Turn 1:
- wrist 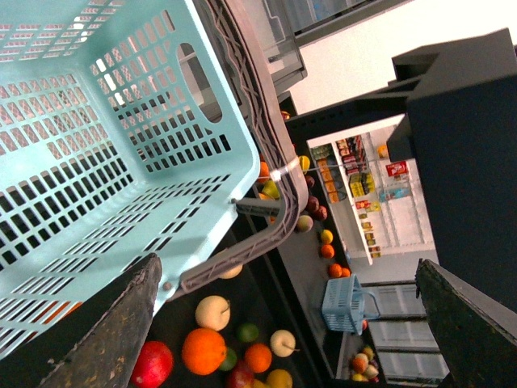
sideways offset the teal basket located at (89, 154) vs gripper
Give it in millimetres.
Left 239 millimeters

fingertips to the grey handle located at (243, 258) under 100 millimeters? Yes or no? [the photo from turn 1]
No

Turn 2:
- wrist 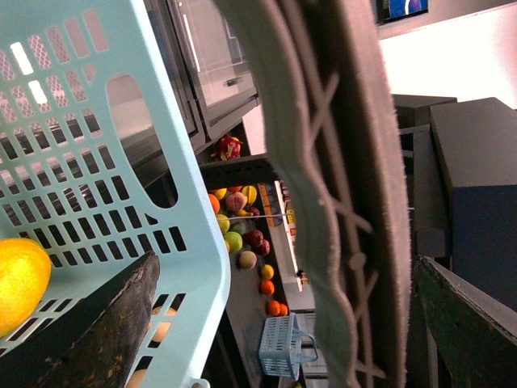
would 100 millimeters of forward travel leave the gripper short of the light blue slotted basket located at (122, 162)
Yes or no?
Yes

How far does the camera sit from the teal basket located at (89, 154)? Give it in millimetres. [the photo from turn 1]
438 millimeters

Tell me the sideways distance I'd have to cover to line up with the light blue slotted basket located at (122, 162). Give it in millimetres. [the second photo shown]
Left 117 millimeters

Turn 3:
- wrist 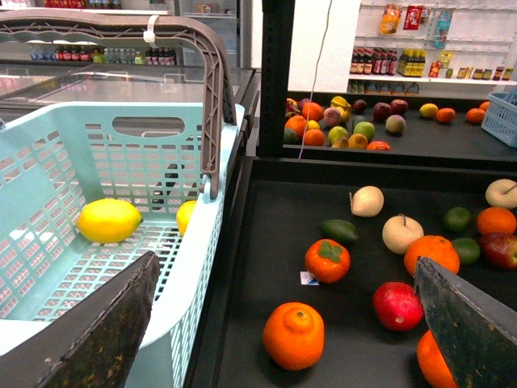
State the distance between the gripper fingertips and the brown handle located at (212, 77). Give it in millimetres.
180 millimeters

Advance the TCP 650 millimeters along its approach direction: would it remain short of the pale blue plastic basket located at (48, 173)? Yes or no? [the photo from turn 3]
No

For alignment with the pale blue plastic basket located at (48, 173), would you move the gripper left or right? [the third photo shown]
Left

